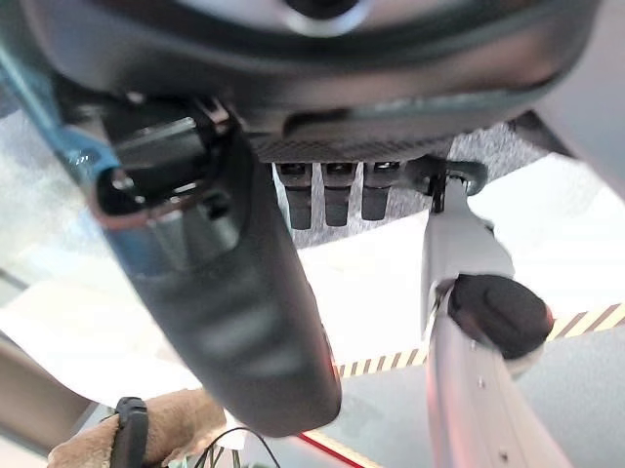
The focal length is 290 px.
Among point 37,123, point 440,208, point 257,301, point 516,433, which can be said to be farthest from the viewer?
point 440,208

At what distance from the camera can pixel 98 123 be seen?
0.054 m

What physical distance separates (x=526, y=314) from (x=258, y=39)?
35.3 cm

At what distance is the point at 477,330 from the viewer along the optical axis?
0.296 metres

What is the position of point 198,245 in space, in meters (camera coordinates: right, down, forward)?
(-0.025, 0.001, 0.065)

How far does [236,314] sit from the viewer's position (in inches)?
2.94

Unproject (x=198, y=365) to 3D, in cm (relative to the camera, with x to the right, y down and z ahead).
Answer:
(-3.2, 3.5, 8.2)

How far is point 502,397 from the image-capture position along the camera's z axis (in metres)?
0.251

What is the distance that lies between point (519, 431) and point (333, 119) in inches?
11.32

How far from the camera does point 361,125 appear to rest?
0.204 feet

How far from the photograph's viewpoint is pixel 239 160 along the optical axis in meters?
0.065

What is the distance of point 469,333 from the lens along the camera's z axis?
297 mm

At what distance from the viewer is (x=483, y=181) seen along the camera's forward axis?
638 mm

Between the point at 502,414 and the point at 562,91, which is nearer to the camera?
the point at 562,91

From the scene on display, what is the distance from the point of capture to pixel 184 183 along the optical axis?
0.202 feet

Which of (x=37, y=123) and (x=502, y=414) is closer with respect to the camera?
(x=37, y=123)

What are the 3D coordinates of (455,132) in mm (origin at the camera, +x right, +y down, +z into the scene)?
(31, -24, 64)

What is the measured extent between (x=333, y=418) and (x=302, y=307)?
51 mm

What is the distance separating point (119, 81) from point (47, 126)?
11.1cm

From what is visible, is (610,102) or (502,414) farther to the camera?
(502,414)

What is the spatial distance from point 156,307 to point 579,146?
142 millimetres

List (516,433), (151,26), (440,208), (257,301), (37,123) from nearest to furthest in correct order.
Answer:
1. (151,26)
2. (257,301)
3. (37,123)
4. (516,433)
5. (440,208)
